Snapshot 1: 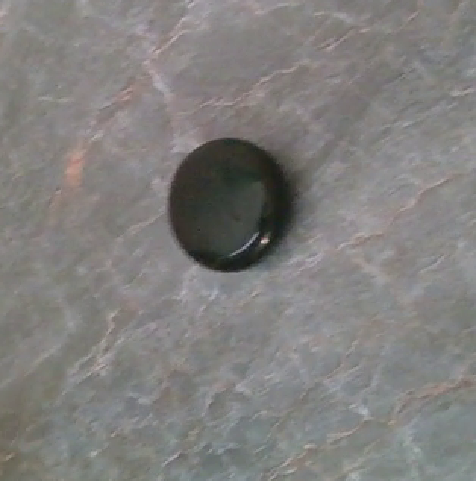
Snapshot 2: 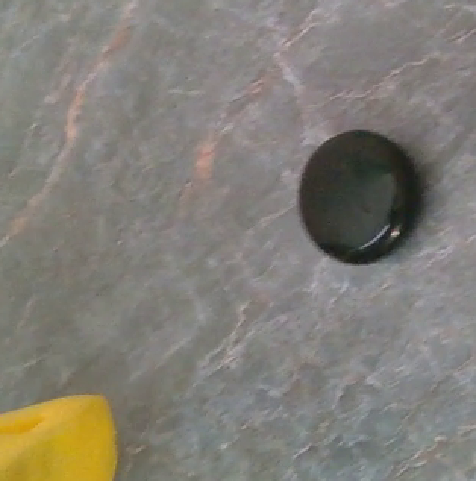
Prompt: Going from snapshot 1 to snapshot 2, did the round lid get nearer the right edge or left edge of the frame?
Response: right edge

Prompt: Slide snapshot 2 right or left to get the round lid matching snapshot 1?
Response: left

